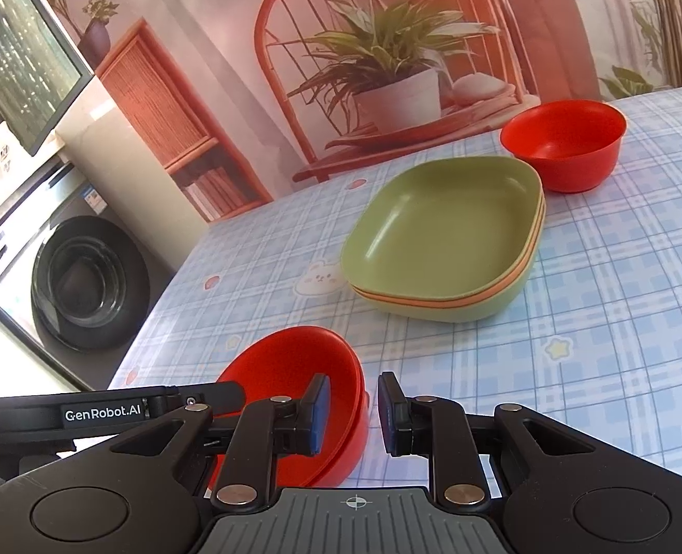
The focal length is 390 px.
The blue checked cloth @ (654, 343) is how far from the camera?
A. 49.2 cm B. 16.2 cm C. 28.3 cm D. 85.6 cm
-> B
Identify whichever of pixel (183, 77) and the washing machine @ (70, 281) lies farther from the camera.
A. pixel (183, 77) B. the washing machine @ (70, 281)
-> B
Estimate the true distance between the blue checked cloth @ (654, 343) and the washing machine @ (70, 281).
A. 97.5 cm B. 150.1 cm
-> B
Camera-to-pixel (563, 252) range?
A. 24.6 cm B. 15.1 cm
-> A
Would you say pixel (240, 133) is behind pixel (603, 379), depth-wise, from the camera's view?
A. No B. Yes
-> B
